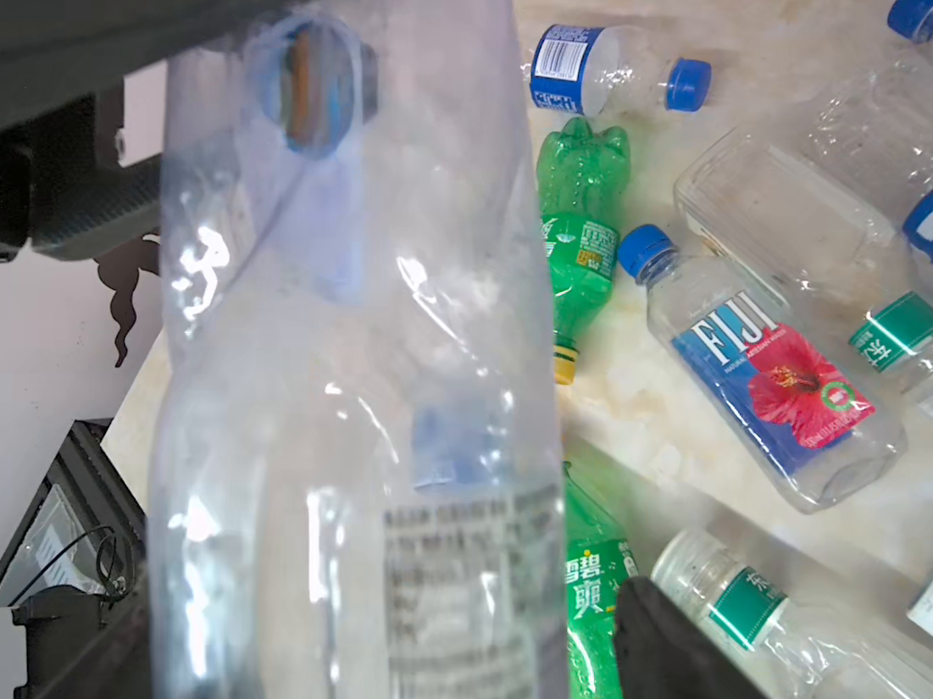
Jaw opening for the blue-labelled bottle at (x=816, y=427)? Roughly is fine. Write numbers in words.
six centimetres
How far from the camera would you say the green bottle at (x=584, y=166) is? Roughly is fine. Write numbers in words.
thirty-seven centimetres
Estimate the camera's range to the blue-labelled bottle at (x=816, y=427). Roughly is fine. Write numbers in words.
twenty-seven centimetres
